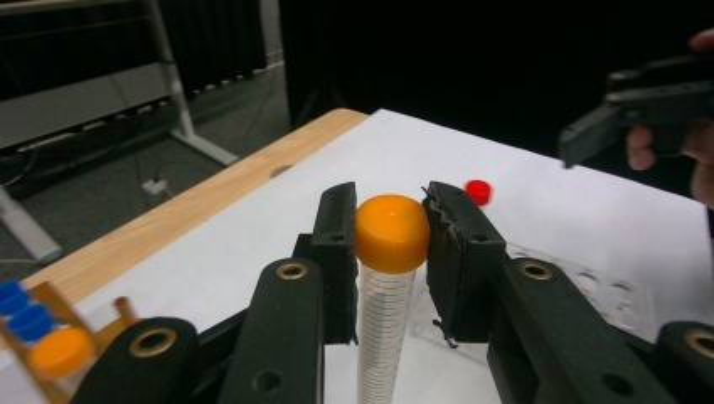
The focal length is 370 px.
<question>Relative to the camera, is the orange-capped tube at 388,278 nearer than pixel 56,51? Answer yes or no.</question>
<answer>Yes.</answer>
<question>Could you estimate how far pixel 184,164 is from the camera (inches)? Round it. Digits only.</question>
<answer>66</answer>
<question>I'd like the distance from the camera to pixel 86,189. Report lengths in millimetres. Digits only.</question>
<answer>1511</answer>
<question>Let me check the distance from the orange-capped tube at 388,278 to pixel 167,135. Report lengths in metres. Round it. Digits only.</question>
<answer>2.08</answer>
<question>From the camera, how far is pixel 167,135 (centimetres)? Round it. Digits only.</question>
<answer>188</answer>
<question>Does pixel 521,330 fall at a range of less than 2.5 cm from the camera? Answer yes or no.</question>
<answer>No.</answer>
